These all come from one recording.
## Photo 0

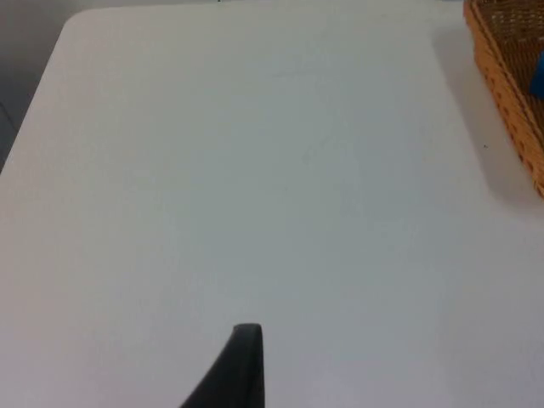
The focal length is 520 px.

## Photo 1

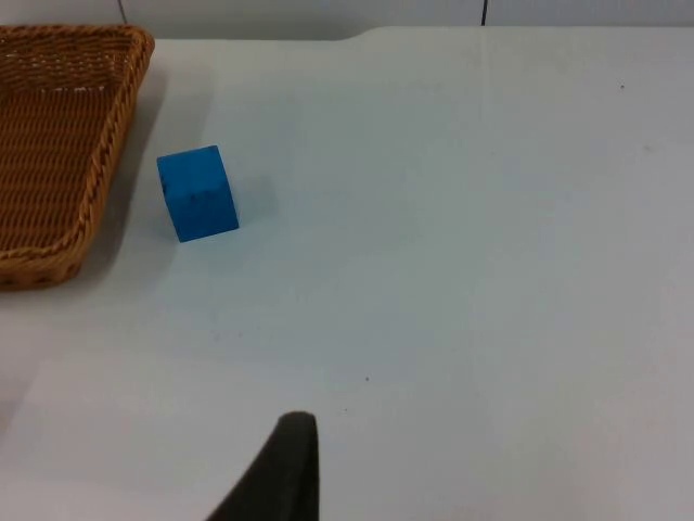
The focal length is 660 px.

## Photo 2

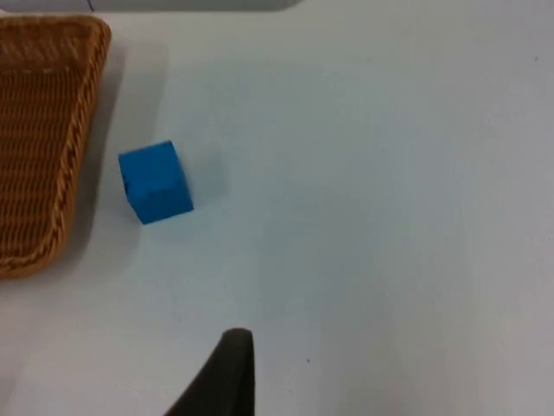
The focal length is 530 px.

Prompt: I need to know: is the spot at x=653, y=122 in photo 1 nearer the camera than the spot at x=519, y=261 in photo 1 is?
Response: No

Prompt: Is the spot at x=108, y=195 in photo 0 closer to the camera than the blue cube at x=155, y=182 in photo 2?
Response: No

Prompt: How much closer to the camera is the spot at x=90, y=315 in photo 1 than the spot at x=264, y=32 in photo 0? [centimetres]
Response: 20.2 cm

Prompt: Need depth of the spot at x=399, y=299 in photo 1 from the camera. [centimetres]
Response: 48.7 cm

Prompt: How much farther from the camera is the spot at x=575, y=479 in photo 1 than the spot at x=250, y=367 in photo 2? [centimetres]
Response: 29.3 cm

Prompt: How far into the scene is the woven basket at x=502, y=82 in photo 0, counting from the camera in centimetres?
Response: 52.2 cm

